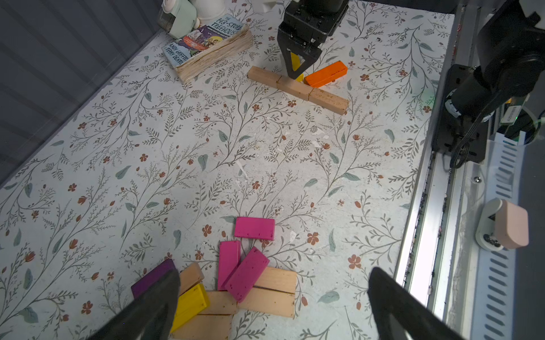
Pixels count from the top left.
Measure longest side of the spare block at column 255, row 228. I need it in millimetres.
About 61 mm, I think.
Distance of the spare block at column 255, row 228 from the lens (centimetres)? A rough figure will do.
29 cm from the camera.
